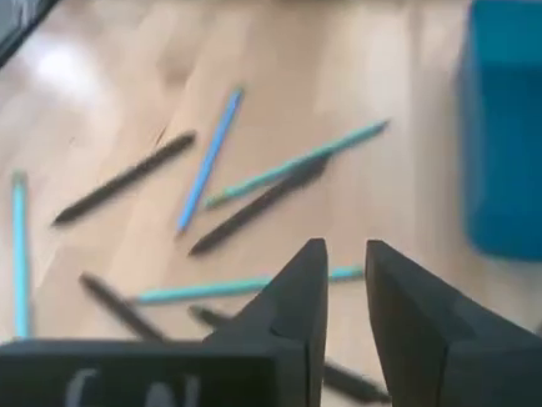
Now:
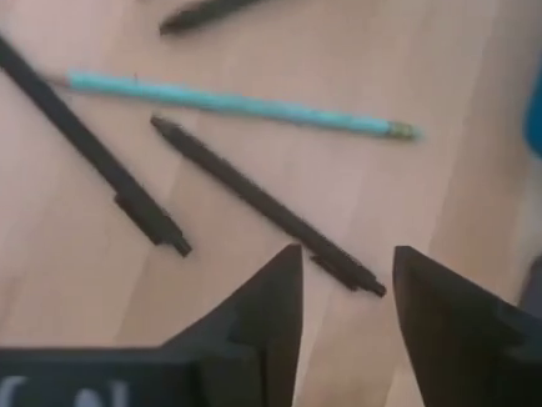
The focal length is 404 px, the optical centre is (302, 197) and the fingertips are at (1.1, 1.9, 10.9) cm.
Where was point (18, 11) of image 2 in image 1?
[113, 268]
